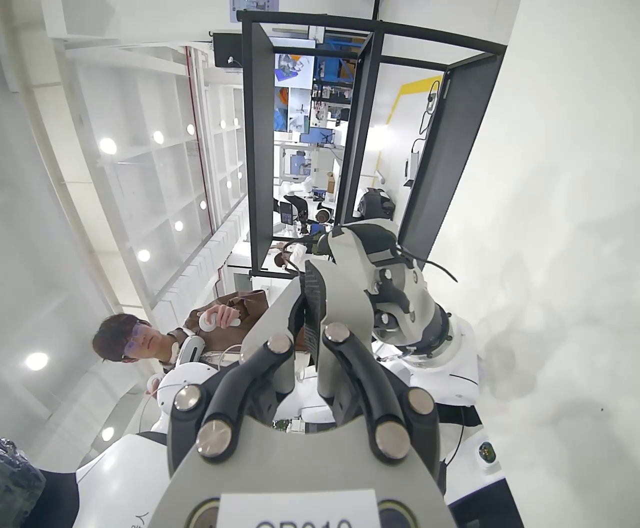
3D distance between the spot at (96, 125) and the spot at (440, 302) (m):
3.78
Euclidean the spot at (173, 97)–the spot at (423, 191) (m):
4.47
estimated depth of the spot at (423, 191) (m):
0.89
camera proximity the spot at (529, 289) vs the spot at (406, 121):
spot at (529, 289)
estimated depth of the spot at (440, 302) (m):
0.46
the spot at (173, 97) observed depth (m):
3.67
